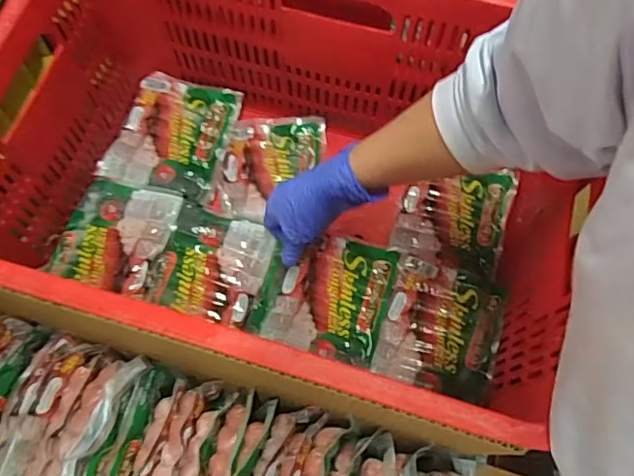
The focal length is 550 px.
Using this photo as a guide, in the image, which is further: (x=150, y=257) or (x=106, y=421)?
(x=150, y=257)

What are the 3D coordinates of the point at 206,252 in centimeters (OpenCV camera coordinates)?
(-12.1, 1.5, 60.2)

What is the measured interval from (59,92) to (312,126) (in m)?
0.287

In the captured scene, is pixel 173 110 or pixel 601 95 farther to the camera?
pixel 173 110

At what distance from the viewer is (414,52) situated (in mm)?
545

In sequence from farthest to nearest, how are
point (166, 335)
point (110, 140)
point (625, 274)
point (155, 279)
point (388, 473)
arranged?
1. point (110, 140)
2. point (155, 279)
3. point (388, 473)
4. point (166, 335)
5. point (625, 274)

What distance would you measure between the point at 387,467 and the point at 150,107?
48.6 centimetres

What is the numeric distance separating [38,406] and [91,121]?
11.73 inches

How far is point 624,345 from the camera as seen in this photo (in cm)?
23.3

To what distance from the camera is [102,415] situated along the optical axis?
1.580 ft

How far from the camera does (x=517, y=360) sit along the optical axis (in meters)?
0.491

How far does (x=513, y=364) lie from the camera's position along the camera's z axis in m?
0.497

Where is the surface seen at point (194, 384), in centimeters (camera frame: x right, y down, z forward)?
(-11.2, 13.4, 50.3)

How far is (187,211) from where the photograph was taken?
0.611 metres

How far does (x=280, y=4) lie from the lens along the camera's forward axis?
538mm

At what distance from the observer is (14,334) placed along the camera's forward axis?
49.2 cm

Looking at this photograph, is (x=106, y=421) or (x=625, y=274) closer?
(x=625, y=274)

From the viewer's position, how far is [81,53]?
55.1cm

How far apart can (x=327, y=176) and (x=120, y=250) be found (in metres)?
0.248

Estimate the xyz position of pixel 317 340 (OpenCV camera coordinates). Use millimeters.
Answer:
(0, 105, 568)

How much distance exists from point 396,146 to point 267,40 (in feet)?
0.826

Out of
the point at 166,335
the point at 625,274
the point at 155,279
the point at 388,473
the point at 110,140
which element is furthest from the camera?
the point at 110,140

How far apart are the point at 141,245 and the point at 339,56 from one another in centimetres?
28.9
